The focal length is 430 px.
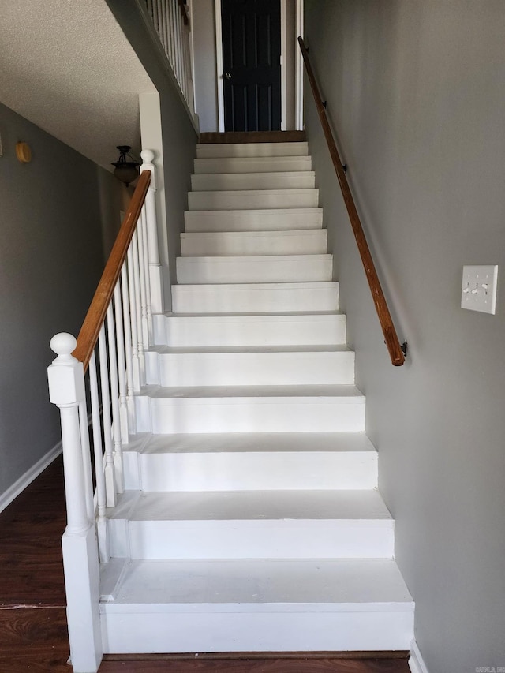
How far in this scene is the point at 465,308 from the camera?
1.06 meters

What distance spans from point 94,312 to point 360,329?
4.13 feet

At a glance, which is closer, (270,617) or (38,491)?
(270,617)

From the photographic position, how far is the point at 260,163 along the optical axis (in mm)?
3672

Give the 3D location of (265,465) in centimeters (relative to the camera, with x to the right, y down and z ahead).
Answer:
(6, 56, 187)

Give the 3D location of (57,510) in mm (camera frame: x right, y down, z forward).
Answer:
(-1046, 934, 2314)

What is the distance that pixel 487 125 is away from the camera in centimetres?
95

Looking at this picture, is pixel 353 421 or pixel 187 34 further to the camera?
pixel 187 34

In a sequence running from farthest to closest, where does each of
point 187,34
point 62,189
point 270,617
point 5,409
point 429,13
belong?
point 187,34
point 62,189
point 5,409
point 270,617
point 429,13

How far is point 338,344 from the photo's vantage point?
2488 mm

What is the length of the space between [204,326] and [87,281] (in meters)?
1.70

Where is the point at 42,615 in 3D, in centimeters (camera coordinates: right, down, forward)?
(-79, 105, 163)

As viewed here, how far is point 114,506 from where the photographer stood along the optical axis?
1.72 m

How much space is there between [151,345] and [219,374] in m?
0.44

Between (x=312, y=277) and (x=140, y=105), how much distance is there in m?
1.44

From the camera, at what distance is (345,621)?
147 centimetres

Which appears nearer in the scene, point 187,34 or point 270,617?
point 270,617

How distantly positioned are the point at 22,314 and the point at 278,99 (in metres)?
4.44

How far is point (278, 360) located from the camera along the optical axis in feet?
7.55

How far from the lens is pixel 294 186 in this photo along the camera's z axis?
3.50 metres

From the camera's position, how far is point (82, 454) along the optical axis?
1.43 m

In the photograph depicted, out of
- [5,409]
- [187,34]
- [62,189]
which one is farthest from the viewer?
[187,34]

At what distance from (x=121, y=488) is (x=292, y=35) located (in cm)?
569
